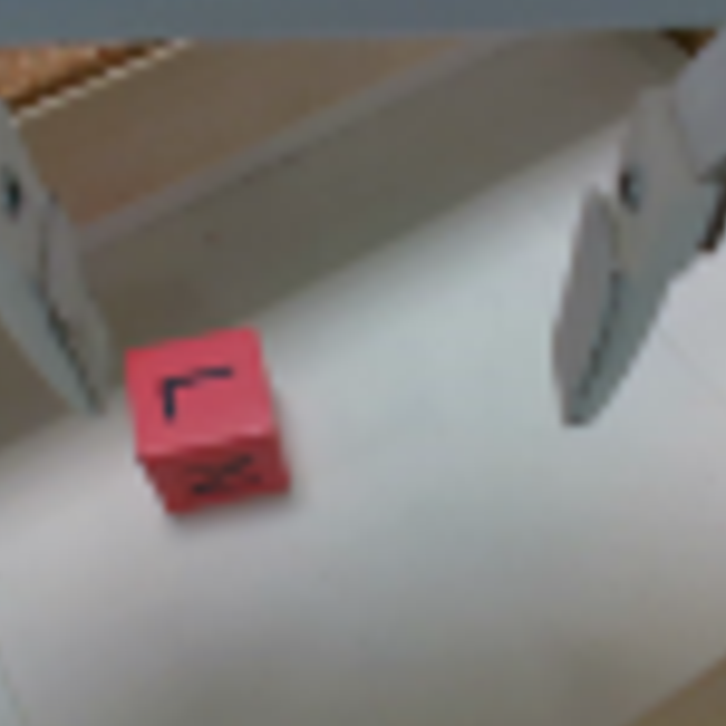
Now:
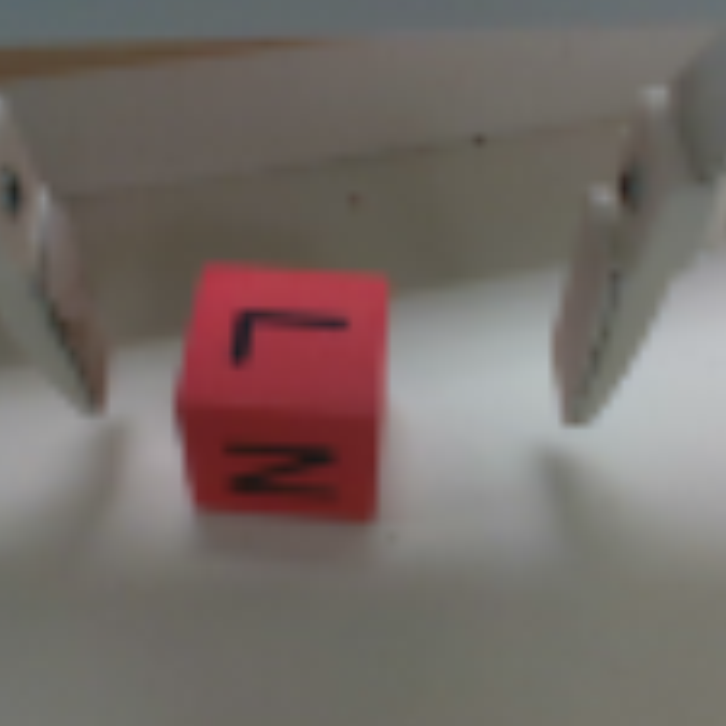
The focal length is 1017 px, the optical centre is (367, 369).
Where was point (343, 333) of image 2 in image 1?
[234, 378]
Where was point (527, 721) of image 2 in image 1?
[418, 586]
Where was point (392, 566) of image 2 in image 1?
[310, 513]
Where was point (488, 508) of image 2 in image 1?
[364, 454]
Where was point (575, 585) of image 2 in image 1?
[431, 491]
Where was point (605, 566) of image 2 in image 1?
[447, 472]
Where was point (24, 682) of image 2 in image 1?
[95, 657]
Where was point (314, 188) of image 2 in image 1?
[181, 240]
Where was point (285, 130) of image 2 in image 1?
[146, 204]
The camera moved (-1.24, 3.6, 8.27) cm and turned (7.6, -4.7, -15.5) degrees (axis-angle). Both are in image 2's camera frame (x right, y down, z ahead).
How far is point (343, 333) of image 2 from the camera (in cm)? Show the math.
Same point in image 1: (234, 378)
Lens distortion: small
With the camera's turn undone = (234, 378) rotated by (-7.6, 4.7, 15.5) degrees = (301, 487)
Shift in y = 487 − 333 = 154 px
Pixels from centre = 487 − 369 = 118 px
Depth = (focal length × move down − pixels from centre × move ahead) / shift = (1017 × 3.6 − 118 × 8.27) / 154 = (3661.2 − 975.86) / 154 = 2685.34 / 154 = 17.4 cm
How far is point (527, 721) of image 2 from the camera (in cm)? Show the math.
Same point in image 1: (418, 586)
Lens distortion: small
With the camera's turn undone = (418, 586) rotated by (-7.6, 4.7, 15.5) degrees = (423, 750)
Shift in x = 423 − 527 = -104 px
Pixels from centre = 423 − 367 = 56 px
Depth = (focal length × move right − pixels from centre × move ahead) / shift = (1017 × (-1.24) − 56 × 8.27) / (-104) = (-1261.08 − 463.12) / (-104) = -1724.2 / (-104) = 16.6 cm
